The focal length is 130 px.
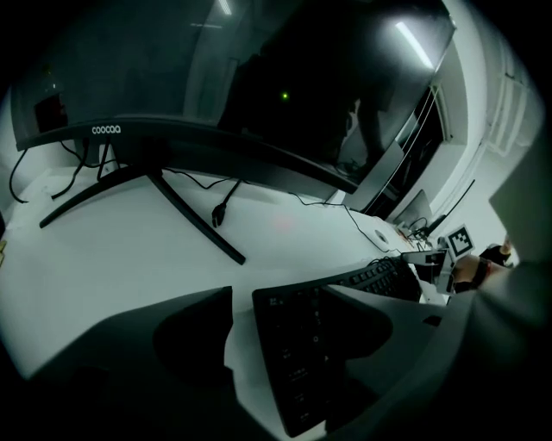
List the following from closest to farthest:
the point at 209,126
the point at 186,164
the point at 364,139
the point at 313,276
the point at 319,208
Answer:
the point at 209,126 < the point at 364,139 < the point at 313,276 < the point at 186,164 < the point at 319,208

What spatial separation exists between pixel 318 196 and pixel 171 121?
325 millimetres

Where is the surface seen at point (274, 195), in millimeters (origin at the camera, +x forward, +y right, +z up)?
(283, -1, 56)

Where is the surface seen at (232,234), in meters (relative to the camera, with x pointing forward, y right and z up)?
(0.167, -0.056, -0.018)

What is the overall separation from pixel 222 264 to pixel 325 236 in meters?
0.193

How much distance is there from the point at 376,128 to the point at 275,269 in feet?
0.676

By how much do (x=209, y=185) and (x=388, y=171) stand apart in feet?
1.547

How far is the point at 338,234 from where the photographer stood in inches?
10.65

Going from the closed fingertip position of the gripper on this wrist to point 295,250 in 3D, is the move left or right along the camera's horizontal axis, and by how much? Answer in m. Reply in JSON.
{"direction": "right", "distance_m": 0.022}

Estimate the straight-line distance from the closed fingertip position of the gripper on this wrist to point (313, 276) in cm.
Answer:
7.7

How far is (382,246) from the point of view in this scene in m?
0.327

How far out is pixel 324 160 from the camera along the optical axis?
0.441 ft

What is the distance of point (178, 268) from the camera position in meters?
0.109

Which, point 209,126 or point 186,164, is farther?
point 186,164

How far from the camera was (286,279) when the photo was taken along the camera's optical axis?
0.150 m

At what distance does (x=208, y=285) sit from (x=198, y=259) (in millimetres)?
30

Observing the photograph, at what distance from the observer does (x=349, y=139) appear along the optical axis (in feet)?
0.384

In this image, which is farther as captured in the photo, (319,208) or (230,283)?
(319,208)

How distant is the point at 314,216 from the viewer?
0.284m

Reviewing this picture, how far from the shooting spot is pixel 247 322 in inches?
3.97

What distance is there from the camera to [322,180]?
154 mm

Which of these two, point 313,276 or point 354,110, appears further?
point 313,276

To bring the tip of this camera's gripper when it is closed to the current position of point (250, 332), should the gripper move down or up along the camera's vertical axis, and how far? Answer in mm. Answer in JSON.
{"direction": "down", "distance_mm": 46}

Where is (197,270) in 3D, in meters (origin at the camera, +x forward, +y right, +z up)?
(0.117, -0.079, -0.049)

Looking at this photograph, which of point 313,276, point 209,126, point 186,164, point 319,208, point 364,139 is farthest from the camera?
point 319,208

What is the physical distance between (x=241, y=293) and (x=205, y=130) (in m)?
0.156

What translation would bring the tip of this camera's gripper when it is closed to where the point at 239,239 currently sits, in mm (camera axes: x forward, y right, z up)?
(55, -54, 29)
